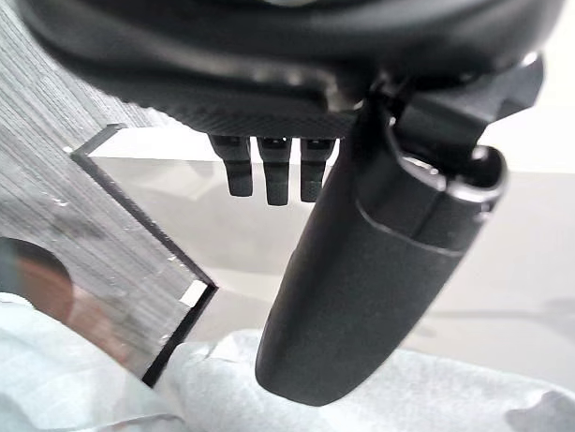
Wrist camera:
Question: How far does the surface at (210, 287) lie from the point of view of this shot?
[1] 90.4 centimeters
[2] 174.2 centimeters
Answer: 1

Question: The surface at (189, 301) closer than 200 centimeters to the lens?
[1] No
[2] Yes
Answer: 2

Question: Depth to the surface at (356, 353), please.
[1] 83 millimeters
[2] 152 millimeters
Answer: 1

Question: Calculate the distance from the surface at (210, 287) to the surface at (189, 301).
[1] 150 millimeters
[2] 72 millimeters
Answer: 2

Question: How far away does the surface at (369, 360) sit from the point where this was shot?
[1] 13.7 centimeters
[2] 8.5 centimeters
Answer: 2

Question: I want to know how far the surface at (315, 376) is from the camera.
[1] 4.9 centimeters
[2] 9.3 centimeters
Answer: 2

